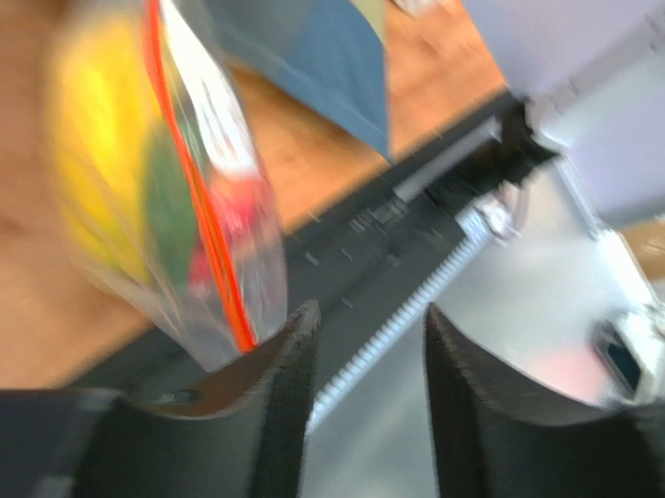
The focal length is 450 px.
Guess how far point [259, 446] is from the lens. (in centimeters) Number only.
7.2
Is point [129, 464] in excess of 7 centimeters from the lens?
No
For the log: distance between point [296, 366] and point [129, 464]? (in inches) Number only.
2.5
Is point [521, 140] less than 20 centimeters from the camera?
No
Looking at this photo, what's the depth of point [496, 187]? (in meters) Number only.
0.625
